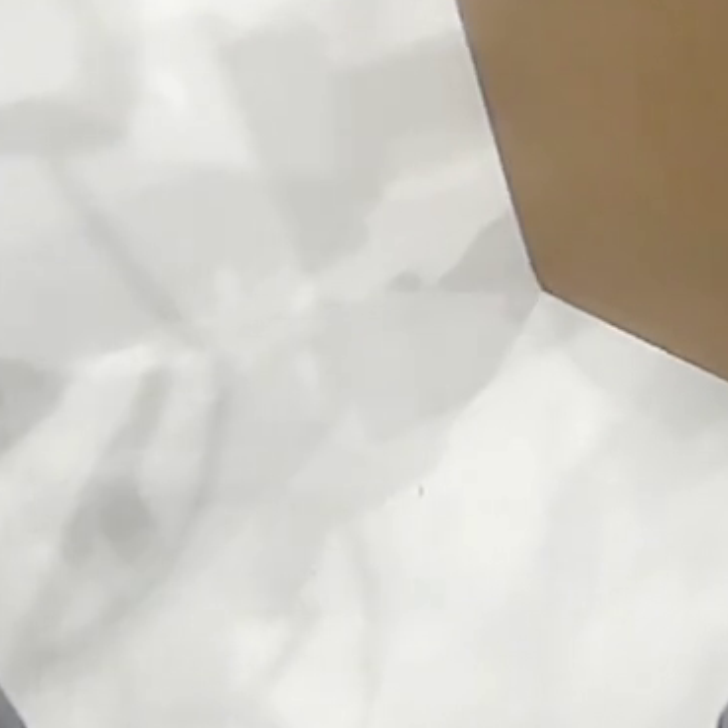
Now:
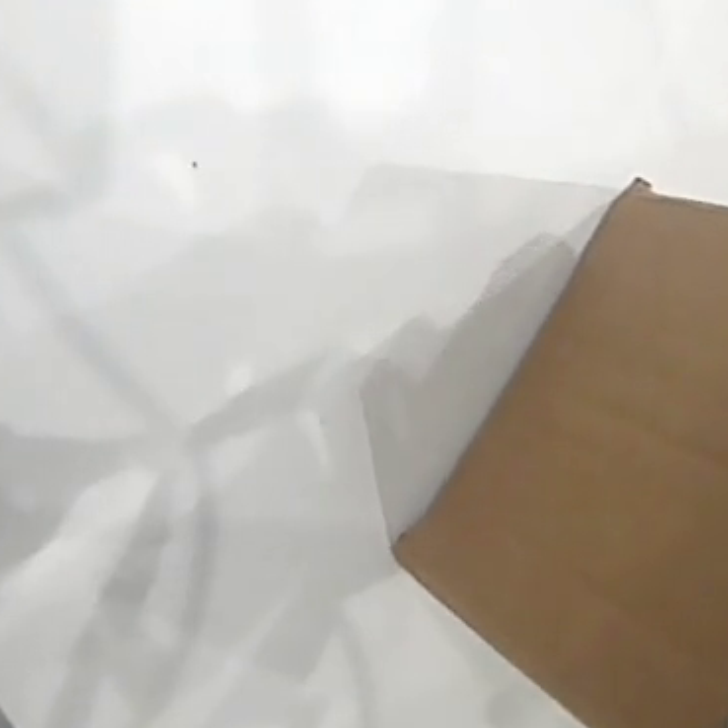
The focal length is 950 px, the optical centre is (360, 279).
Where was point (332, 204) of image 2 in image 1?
out of view
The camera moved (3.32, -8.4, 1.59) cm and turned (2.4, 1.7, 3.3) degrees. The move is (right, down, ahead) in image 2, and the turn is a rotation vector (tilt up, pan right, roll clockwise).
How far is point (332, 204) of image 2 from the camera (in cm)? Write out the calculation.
In image 1: out of view, so can't triangulate
Depth: about 14.5 cm
